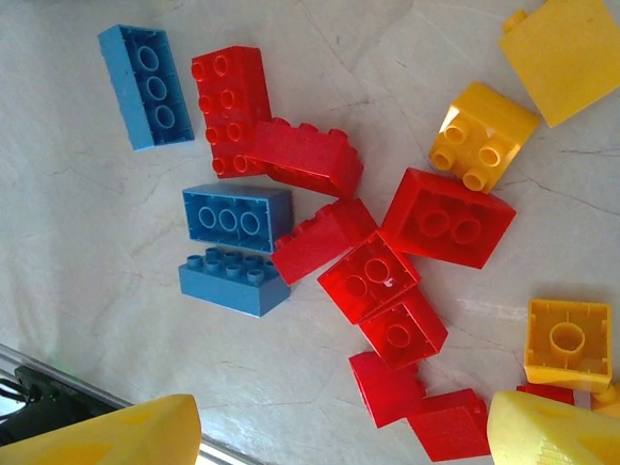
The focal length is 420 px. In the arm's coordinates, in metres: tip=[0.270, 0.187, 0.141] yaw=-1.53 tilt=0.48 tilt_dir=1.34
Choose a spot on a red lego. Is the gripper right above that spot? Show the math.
Red lego: pixel (437, 219)
Going straight down, the gripper lands at: (455, 259)
Offset right in the image ≈ -0.008 m
Offset up in the image ≈ 0.019 m
Image right, in the arm's axes = (cos(yaw), sin(yaw)) = (cos(-1.53), sin(-1.53)) = (0.041, -0.999)
Image up, in the arm's axes = (-sin(yaw), cos(yaw)) = (0.999, 0.041)
Move = offset right · image right + offset up · image up = -0.008 · (0.041, -0.999) + 0.019 · (0.999, 0.041) = (0.019, 0.009) m
Target = tip + move = (0.270, 0.187) + (0.019, 0.009) = (0.289, 0.196) m
Length of the move = √(0.019² + 0.009²) = 0.021 m
Lined up (within 0.02 m)? 0.021 ≥ 0.02, so no
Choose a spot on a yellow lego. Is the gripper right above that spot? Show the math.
Yellow lego: pixel (484, 132)
Going straight down, the gripper lands at: (455, 259)
Offset right in the image ≈ 0.008 m
Offset up in the image ≈ 0.056 m
Image right, in the arm's axes = (cos(yaw), sin(yaw)) = (cos(-1.53), sin(-1.53)) = (0.041, -0.999)
Image up, in the arm's axes = (-sin(yaw), cos(yaw)) = (0.999, 0.041)
Move = offset right · image right + offset up · image up = 0.008 · (0.041, -0.999) + 0.056 · (0.999, 0.041) = (0.056, -0.006) m
Target = tip + move = (0.270, 0.187) + (0.056, -0.006) = (0.326, 0.181) m
Length of the move = √(0.056² + (-0.006)²) = 0.056 m
Lined up (within 0.02 m)? 0.056 ≥ 0.02, so no
